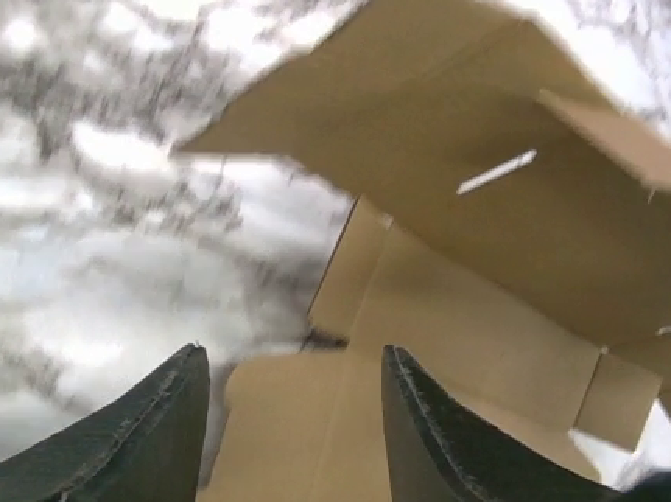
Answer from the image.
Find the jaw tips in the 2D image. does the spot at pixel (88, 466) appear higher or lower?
lower
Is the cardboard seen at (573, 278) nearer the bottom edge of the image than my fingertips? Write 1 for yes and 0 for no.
0
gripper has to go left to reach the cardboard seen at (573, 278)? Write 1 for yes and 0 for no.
0
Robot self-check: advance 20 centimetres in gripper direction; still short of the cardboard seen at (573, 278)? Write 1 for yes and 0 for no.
0
